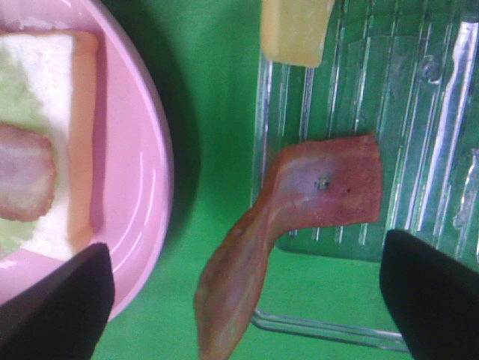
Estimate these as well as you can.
Which way, and how far, should the hand shift sideways to be centered on the plate near 132,200? Measure in metres. Leave out the unit. Count left as positive.
0.054
Which way, and how far, should the hand shift sideways to be centered on the cheese near 293,25? Measure in metres. Leave out the unit. Count left as positive.
-0.018
Report the distance the plate near 132,200 lies ahead of the fingertips along the gripper's heading. Measure in metres. Leave out the unit.
0.073
